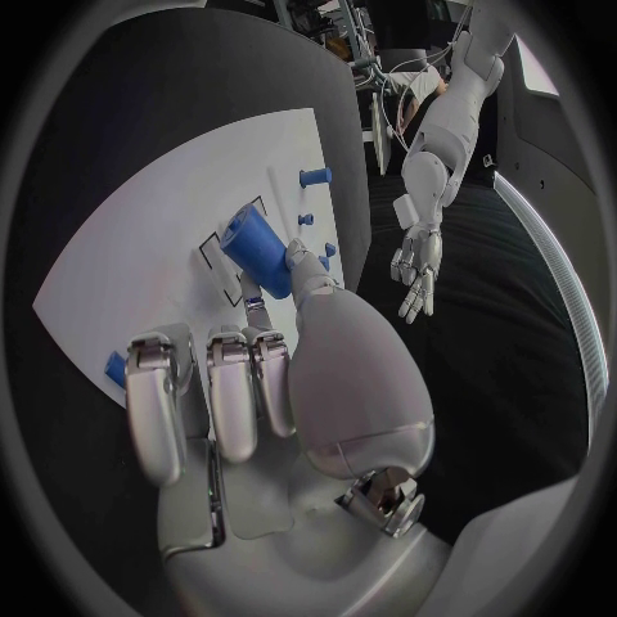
Query: From this vantage point, how far off is the point at x=333, y=156?
a: 32.3 centimetres
b: 7.0 centimetres
c: 15.1 centimetres
d: 3.3 centimetres
Result: a
Query: From this vantage point, how far off is the point at x=212, y=261?
a: 6.8 centimetres
b: 57.5 centimetres
c: 13.9 centimetres
d: 28.3 centimetres
Result: c
Query: From this vantage point, how far off is the point at x=161, y=311?
a: 10.5 centimetres
b: 15.8 centimetres
Result: a
Query: From this vantage point, how far off is the point at x=295, y=179?
a: 21.4 centimetres
b: 10.0 centimetres
Result: a
Query: From this vantage point, how far off is the point at x=402, y=215?
a: 42.9 centimetres
b: 25.4 centimetres
Result: b
Query: From this vantage point, how far off is the point at x=184, y=212?
a: 3.0 centimetres
b: 1.6 centimetres
c: 5.7 centimetres
d: 11.0 centimetres
Result: d
Query: At what distance from the camera does the point at x=247, y=176 appear?
a: 15.4 centimetres
b: 21.9 centimetres
Result: a
Query: how far apart the point at x=333, y=156 and the point at x=184, y=212
a: 113.3 centimetres
b: 61.9 centimetres
c: 33.8 centimetres
d: 18.5 centimetres
Result: c
